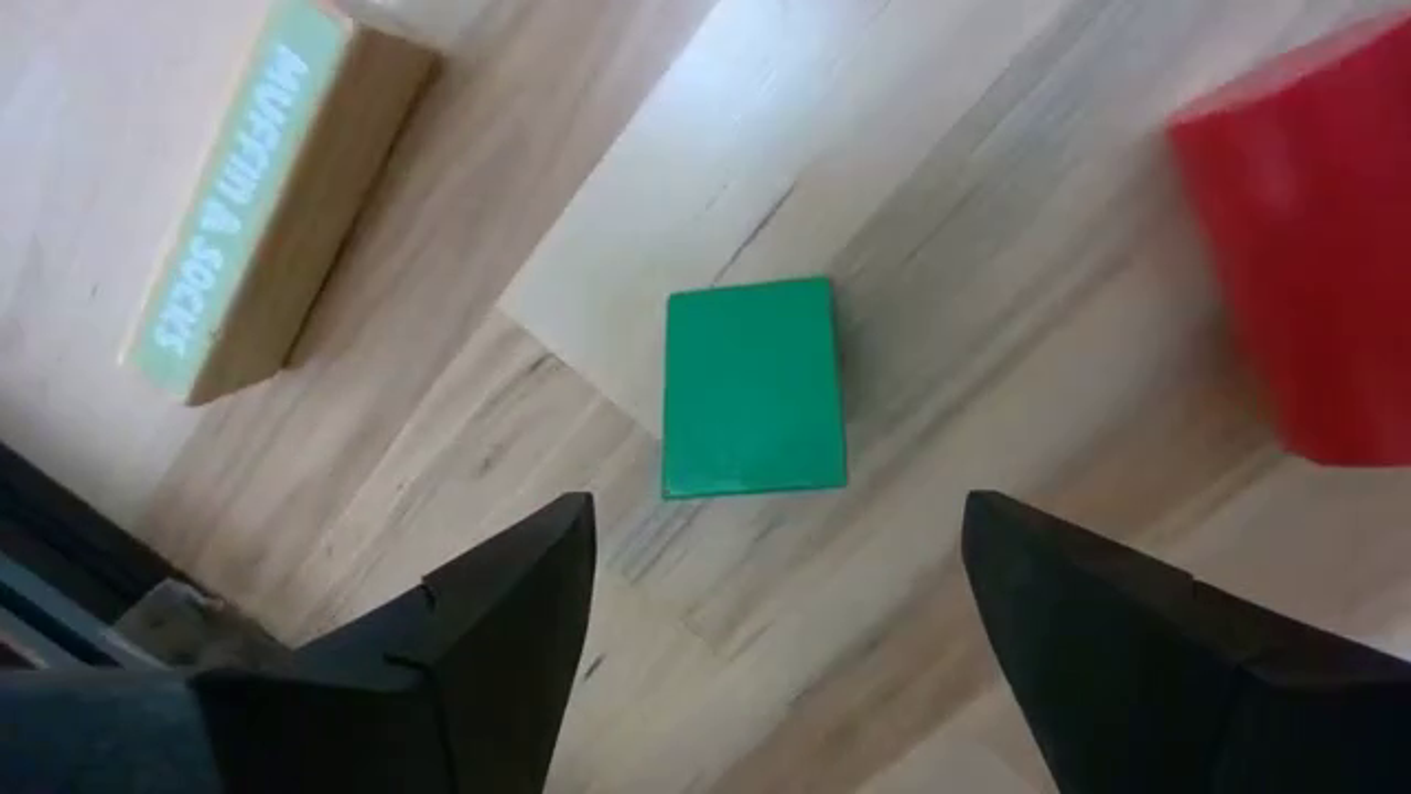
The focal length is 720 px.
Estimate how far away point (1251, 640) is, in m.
0.062
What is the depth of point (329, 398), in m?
0.151
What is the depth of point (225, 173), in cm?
11.7
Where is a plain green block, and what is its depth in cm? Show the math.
Position in the image: (752, 387)
Edge pixels: (742, 285), (755, 492)
Apparent span = sqrt((755 - 742)^2 + (492 - 285)^2) = 207 px
Physical span ≈ 3.7 cm
Distance = focal length * physical span / apparent span = 720 * 3.7 / 207 = 12.9 cm
